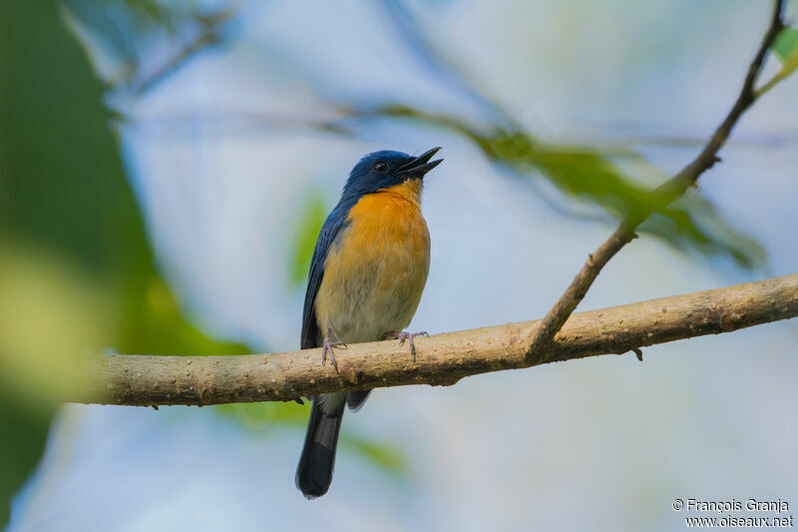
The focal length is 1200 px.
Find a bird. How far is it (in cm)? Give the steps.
Location: (361, 287)
Edge pixels: (307, 497), (400, 153)
Span in pixels = √((400 - 307)² + (497 - 153)²) = 356 px
Real span ≈ 13.0 cm
Depth = focal length × real span / span in pixels = 1200 × 13.0 / 356 = 43.8 cm
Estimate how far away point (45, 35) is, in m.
0.186
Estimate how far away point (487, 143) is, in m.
0.202
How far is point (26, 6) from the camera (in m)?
0.187
